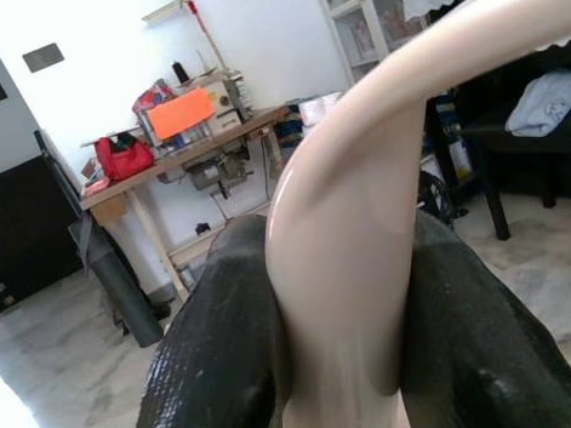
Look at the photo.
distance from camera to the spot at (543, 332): 6.2 cm
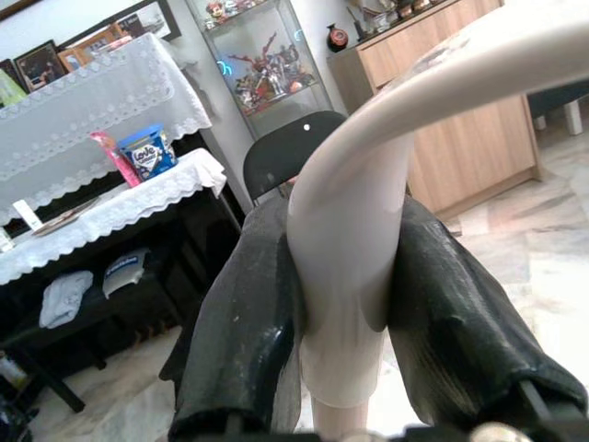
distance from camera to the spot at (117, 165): 128.1 cm
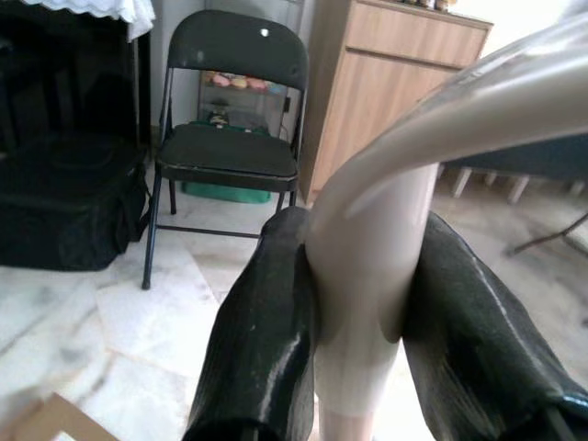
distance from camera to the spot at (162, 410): 79.3 cm
